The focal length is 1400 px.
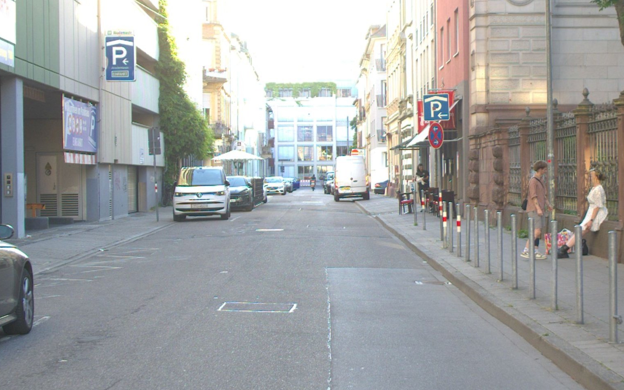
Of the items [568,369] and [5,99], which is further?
[5,99]

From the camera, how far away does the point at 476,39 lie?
4205 cm

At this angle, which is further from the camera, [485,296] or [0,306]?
[485,296]

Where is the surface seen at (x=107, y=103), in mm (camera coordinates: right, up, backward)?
(-6801, 3026, -46652)

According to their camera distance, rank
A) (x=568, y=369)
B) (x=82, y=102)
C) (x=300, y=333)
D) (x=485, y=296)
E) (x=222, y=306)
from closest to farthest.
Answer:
(x=568, y=369) < (x=300, y=333) < (x=222, y=306) < (x=485, y=296) < (x=82, y=102)

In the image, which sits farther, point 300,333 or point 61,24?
point 61,24

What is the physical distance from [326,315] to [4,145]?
19.3m

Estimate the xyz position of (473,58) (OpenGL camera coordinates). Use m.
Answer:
(4.98, 4.19, -43.06)

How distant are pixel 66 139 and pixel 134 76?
3060 mm

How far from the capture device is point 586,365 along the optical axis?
11054mm

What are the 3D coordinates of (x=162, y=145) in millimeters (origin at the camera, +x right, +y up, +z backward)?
(-6349, 2060, -59471)

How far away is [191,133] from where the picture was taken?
214ft

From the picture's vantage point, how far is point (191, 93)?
6598cm

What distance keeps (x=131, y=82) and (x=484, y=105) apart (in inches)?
588

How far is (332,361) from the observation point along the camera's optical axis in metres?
11.7

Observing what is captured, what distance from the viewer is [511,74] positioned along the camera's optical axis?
3993 cm

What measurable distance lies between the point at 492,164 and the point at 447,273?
17088 millimetres

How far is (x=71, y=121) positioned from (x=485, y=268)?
27.2m

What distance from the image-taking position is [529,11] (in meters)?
39.9

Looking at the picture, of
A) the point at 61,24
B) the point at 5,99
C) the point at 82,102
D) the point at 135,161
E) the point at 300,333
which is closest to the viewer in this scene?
the point at 300,333

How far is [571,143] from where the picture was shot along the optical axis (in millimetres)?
27899

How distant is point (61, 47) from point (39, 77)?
3022 millimetres

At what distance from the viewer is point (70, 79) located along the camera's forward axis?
3947cm
